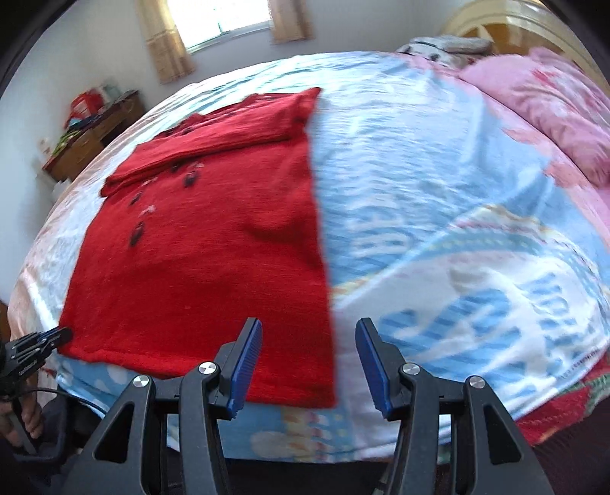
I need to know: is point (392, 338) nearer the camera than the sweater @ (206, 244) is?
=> yes
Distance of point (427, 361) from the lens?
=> 11.8 centimetres
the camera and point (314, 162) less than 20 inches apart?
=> yes
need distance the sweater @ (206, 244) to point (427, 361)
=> 18.3 centimetres
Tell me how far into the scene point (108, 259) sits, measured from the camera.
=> 19.4 centimetres
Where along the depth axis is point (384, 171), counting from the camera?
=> 19.5 centimetres
